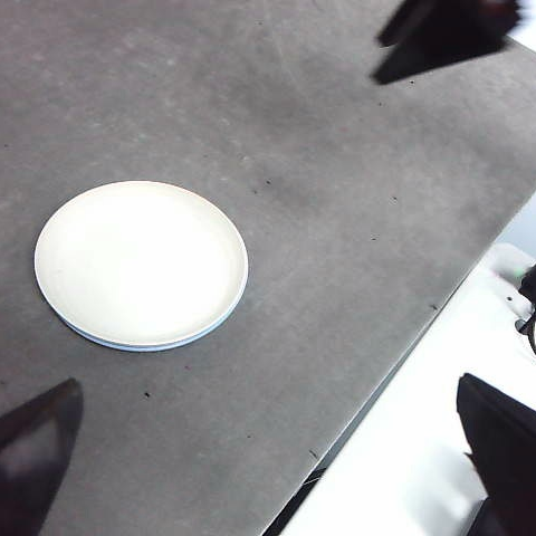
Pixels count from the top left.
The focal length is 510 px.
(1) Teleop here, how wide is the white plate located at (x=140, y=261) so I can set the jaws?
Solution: 0.210 m.
